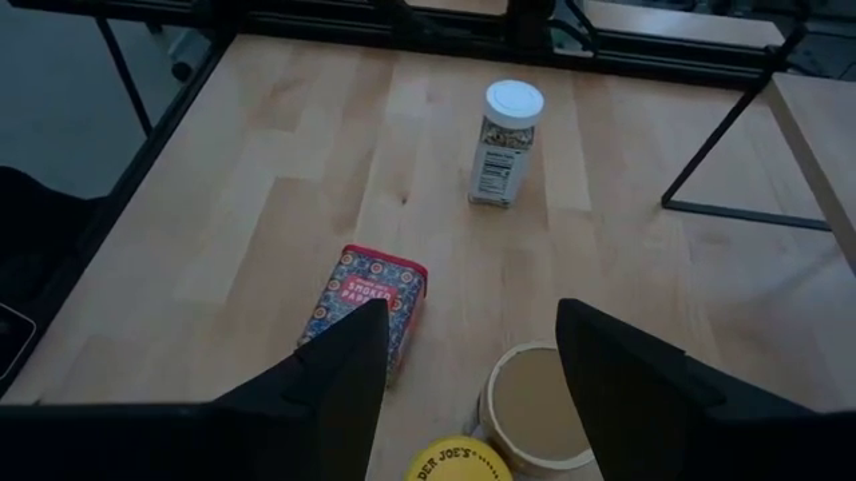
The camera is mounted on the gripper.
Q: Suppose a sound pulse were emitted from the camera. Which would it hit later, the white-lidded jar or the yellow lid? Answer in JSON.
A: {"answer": "the white-lidded jar"}
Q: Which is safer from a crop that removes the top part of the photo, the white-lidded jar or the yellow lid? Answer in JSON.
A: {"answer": "the yellow lid"}
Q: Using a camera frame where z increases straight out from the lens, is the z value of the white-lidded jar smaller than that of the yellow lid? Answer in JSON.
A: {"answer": "no"}
